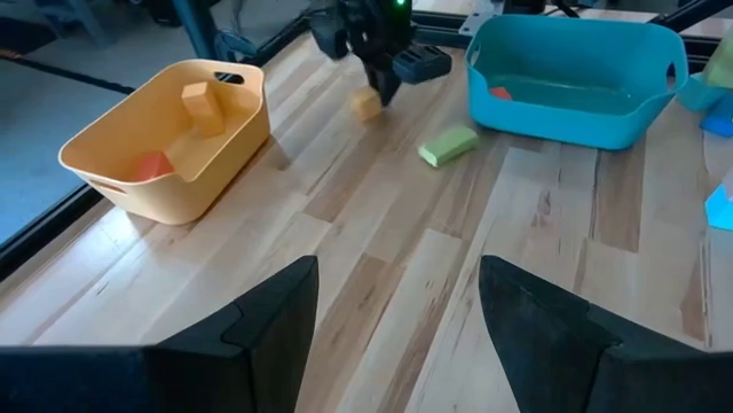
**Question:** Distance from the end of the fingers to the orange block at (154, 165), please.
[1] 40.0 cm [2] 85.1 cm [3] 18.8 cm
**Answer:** [1]

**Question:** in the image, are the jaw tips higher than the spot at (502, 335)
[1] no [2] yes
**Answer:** [2]

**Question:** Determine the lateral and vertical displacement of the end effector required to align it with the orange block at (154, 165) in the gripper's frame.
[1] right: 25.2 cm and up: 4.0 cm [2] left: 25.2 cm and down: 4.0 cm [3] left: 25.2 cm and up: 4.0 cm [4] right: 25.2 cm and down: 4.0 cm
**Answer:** [2]

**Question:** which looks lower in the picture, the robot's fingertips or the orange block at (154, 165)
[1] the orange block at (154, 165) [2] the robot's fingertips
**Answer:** [2]

